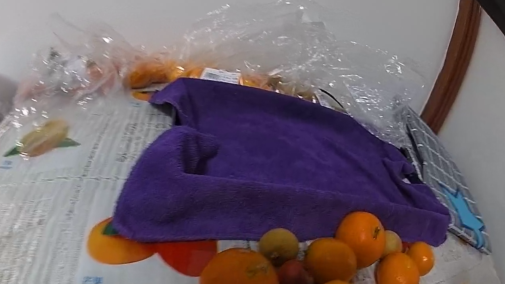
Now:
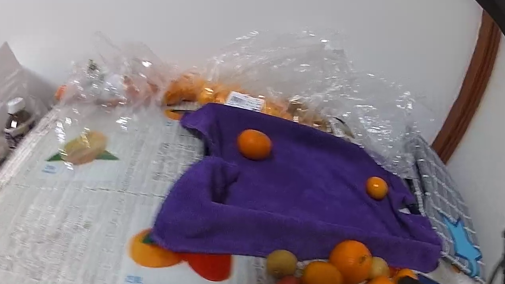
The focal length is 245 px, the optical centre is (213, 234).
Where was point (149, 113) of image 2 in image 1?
[115, 94]
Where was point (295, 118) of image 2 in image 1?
[276, 91]
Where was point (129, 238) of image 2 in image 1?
[88, 231]
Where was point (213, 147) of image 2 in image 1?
[186, 119]
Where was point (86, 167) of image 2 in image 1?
[44, 157]
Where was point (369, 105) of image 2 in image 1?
[355, 75]
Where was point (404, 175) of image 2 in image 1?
[399, 145]
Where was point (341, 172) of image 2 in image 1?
[332, 143]
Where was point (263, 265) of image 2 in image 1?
[256, 249]
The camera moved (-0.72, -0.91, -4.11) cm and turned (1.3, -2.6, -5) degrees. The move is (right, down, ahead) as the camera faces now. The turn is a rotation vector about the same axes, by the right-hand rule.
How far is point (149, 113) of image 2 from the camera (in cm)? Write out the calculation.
Match in image 1: (115, 94)
Lens distortion: too large to triangulate
Depth ≈ 31.6 cm
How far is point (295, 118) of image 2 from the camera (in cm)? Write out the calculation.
Match in image 1: (276, 91)
Lens distortion: too large to triangulate
Depth ≈ 37.7 cm
